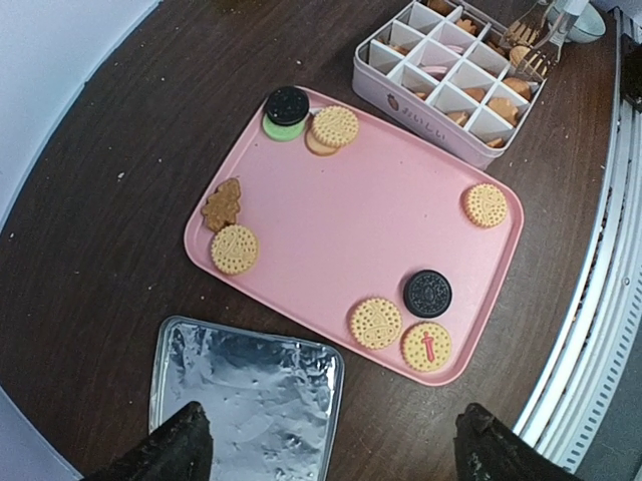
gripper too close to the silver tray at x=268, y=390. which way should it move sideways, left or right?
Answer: right
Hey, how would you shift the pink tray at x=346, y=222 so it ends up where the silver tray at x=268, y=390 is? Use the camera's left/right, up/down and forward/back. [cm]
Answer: left: 7.5, then down: 16.1, then back: 2.5
